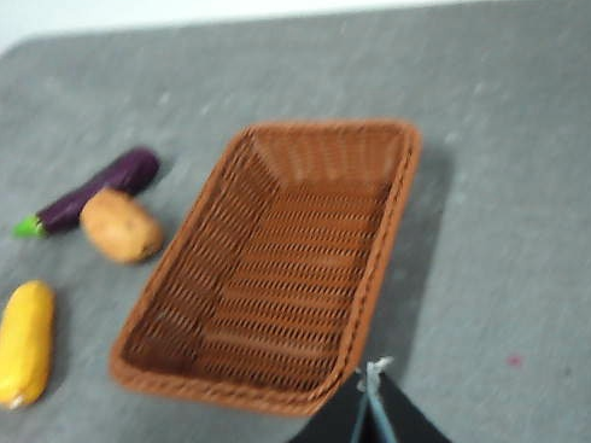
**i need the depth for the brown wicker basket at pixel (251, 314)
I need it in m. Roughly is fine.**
About 0.47 meters.

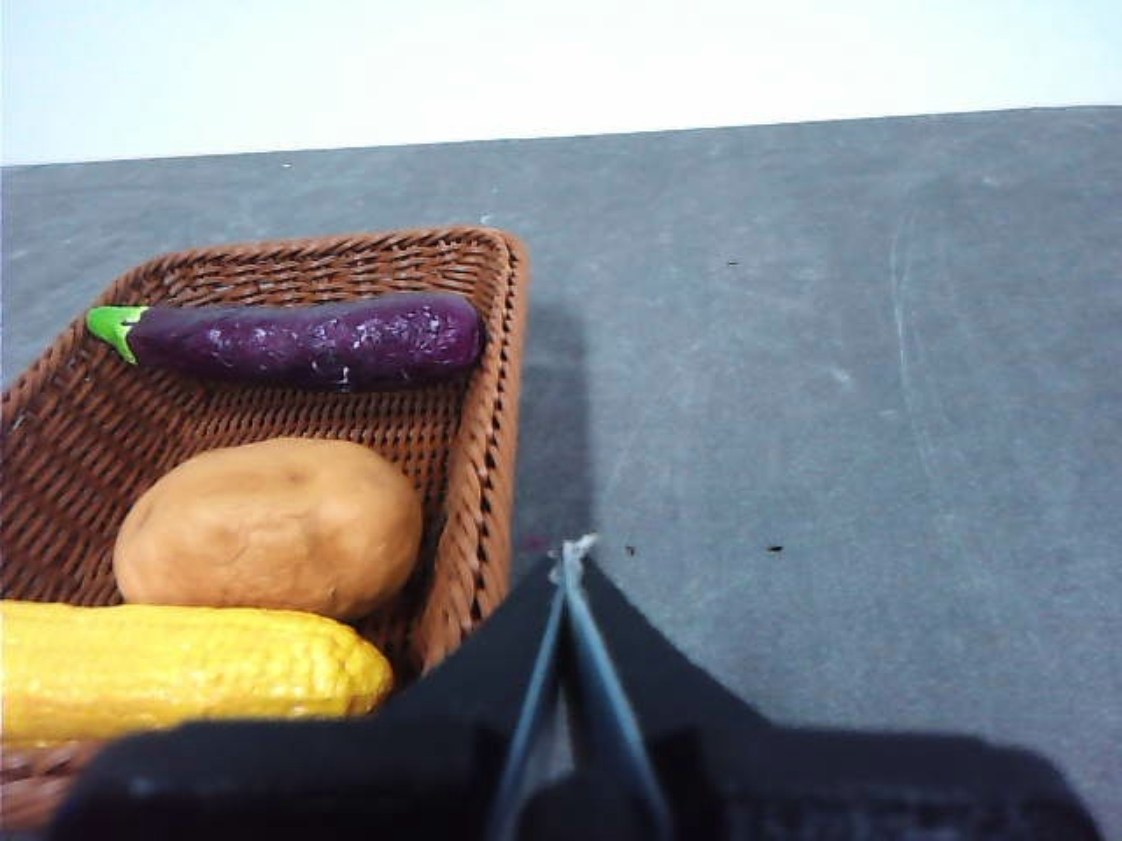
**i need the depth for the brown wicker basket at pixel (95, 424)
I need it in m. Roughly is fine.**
About 0.31 meters.

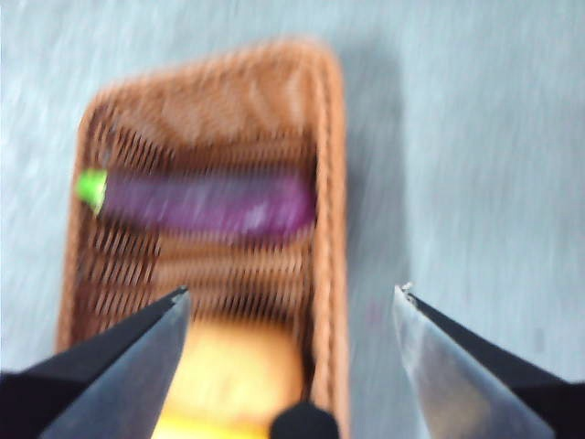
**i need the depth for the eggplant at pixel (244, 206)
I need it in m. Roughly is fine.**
About 0.22 meters.

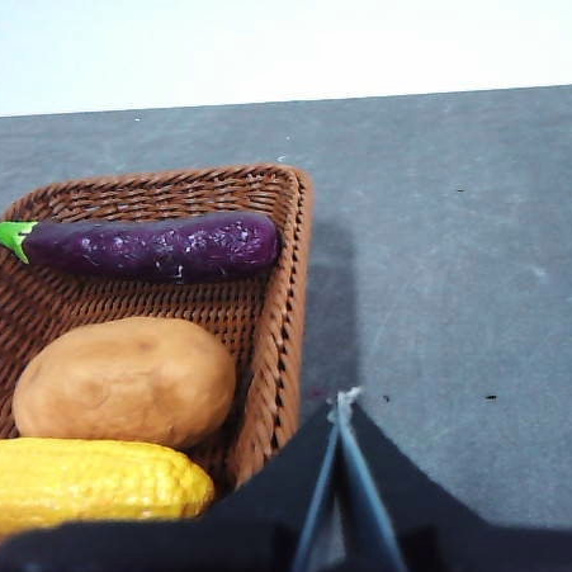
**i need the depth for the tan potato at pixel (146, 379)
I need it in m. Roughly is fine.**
About 0.22 meters.

